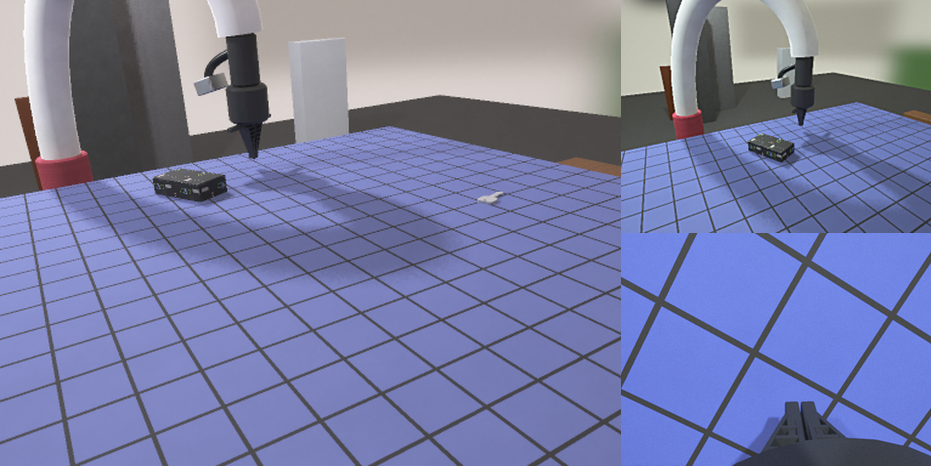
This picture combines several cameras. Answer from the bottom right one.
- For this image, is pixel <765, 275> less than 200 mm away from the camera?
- Yes.
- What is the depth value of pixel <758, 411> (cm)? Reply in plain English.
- The camera is separated from pixel <758, 411> by 13.4 cm.
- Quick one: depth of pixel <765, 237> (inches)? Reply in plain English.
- Pixel <765, 237> sits 4.6 in from the camera.
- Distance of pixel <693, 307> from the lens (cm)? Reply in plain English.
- The camera is separated from pixel <693, 307> by 12.1 cm.
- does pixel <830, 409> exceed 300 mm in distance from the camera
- No.
